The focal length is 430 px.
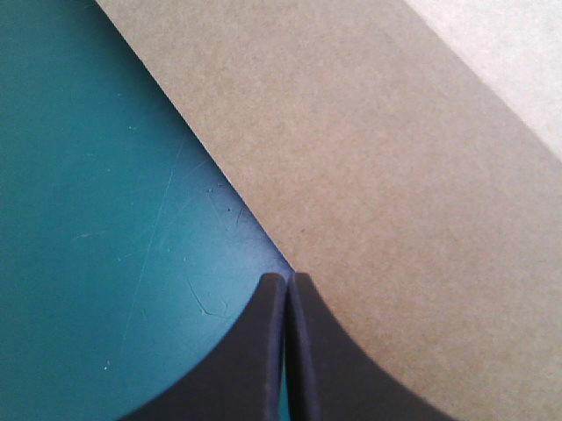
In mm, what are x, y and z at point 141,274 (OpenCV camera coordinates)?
(-67, 41, 211)

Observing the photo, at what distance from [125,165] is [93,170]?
0.017 m

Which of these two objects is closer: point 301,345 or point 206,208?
point 301,345

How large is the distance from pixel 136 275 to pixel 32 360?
59 mm

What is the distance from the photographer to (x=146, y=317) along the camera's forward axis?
0.673ft

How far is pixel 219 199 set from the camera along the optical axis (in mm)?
218

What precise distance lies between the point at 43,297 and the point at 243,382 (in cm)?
17.9

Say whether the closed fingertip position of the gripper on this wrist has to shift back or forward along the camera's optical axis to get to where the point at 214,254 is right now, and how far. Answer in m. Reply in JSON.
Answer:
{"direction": "forward", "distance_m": 0.089}

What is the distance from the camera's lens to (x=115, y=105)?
0.774 ft

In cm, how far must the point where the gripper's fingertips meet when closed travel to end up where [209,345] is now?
9.3

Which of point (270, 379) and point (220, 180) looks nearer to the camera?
point (270, 379)

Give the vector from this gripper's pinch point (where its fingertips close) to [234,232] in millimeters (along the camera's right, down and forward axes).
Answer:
(-24, -11, 91)

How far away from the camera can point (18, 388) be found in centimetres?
19.9

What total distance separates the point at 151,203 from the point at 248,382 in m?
0.164

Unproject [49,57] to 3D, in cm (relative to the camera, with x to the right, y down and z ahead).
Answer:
(-13.0, -7.5, 24.7)

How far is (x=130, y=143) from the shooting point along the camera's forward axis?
230 mm

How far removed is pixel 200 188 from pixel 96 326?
3.19 inches

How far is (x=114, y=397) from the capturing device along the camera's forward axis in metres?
0.196

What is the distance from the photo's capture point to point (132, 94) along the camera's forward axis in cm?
23.7

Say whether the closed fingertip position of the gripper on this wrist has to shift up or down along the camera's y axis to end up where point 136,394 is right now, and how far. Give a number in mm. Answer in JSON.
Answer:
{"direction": "down", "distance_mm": 59}

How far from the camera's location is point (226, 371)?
7.3cm

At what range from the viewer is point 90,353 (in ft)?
0.663

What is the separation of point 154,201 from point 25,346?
0.088 metres

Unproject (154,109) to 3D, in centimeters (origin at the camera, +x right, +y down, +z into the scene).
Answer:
(-6.8, -4.4, 23.4)
